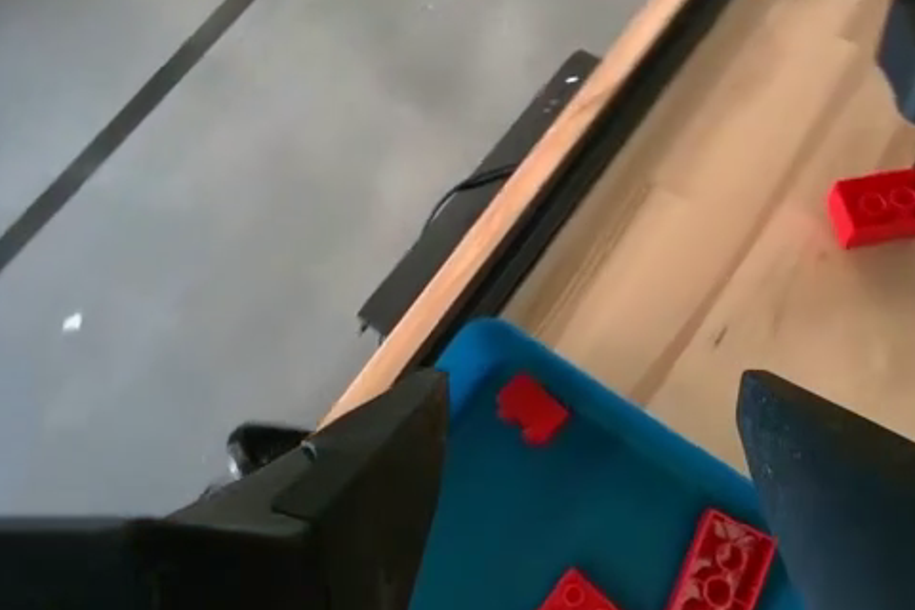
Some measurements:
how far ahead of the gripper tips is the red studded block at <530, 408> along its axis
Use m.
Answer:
0.161m
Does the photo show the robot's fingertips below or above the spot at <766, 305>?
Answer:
below
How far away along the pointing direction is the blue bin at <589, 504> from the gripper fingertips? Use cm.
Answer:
16.3cm
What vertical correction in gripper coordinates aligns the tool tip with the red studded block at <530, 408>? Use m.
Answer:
down: 0.096m
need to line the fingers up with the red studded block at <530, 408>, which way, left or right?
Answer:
left
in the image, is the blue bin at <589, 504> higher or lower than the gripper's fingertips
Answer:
lower
